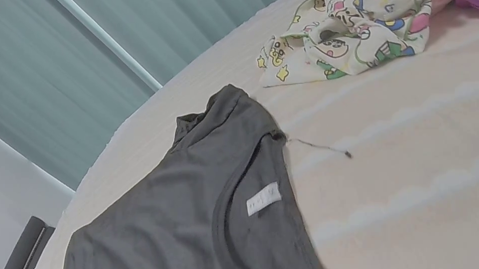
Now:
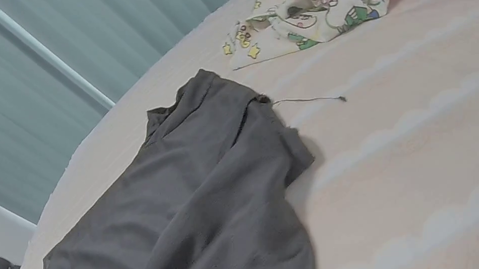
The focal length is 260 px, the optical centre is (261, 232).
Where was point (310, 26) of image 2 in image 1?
[340, 56]
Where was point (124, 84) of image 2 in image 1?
[172, 67]
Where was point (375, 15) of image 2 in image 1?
[410, 52]
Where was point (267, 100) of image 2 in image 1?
[281, 136]
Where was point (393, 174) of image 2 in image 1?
[367, 260]
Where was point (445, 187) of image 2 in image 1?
out of view
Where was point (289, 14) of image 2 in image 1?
[322, 38]
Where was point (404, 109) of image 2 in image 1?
[404, 184]
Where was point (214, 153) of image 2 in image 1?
[223, 182]
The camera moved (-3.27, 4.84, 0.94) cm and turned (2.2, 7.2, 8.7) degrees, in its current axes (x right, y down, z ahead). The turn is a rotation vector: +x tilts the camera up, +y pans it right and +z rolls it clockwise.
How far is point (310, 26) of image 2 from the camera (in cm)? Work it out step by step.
Same point in image 1: (340, 56)
Lens distortion: too large to triangulate
Depth by eye: about 25.6 cm
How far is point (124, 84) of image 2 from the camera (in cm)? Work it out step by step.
Same point in image 1: (172, 67)
Lens distortion: too large to triangulate
Depth by eye: about 138.5 cm
